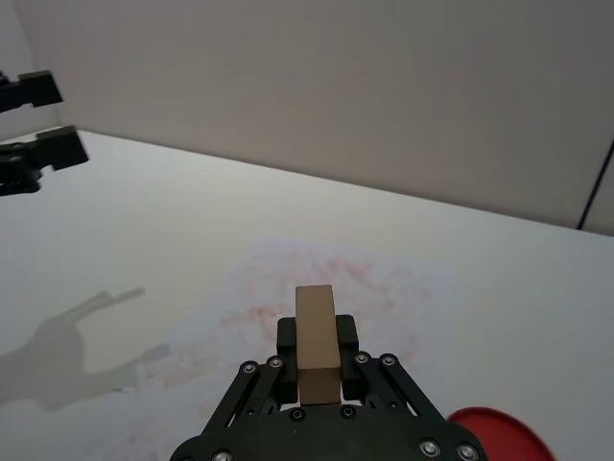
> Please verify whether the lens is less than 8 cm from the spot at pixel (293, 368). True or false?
false
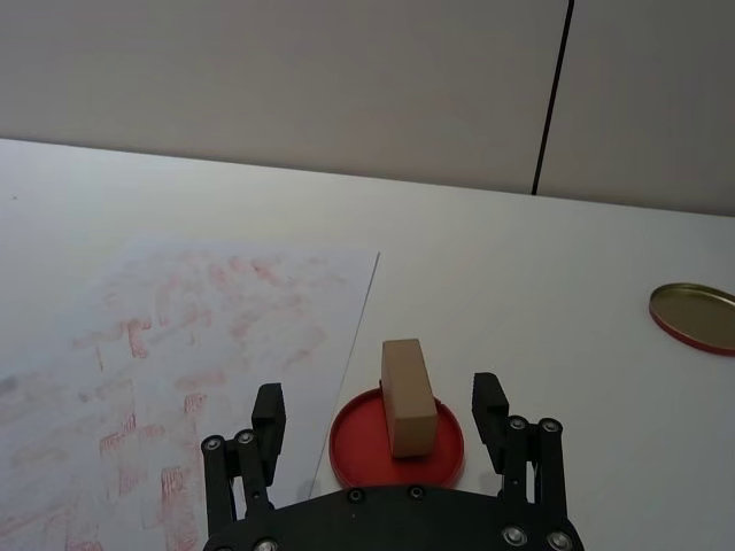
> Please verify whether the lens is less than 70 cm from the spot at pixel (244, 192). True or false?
true
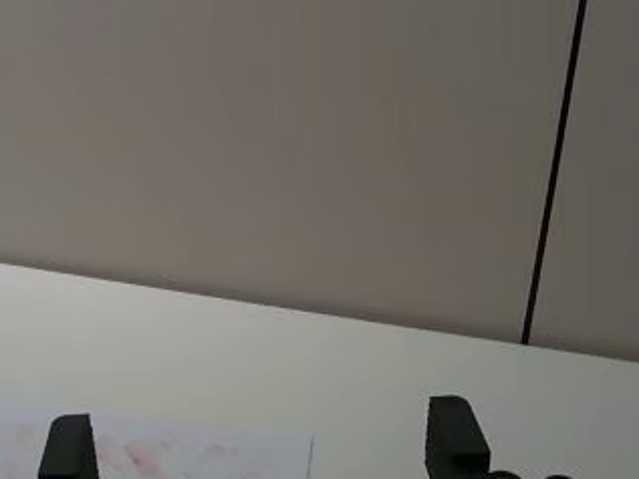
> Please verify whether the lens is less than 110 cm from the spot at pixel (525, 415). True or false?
true
